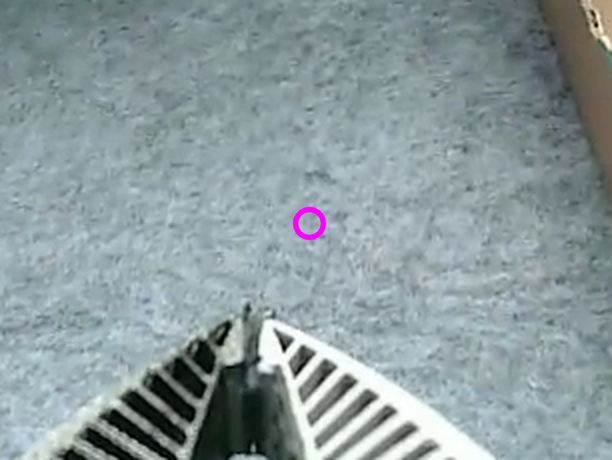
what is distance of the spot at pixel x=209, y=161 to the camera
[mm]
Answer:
271 millimeters
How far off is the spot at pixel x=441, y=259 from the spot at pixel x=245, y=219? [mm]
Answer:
58 millimeters
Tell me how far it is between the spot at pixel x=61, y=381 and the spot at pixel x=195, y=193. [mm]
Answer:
65 millimeters
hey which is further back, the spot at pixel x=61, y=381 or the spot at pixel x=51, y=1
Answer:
the spot at pixel x=51, y=1
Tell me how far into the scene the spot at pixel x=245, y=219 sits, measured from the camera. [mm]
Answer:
253 millimeters
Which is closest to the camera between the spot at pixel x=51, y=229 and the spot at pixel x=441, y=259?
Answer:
the spot at pixel x=441, y=259
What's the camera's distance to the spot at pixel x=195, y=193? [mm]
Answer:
264 millimeters
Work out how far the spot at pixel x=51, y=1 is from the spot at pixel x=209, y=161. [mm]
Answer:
119 millimeters
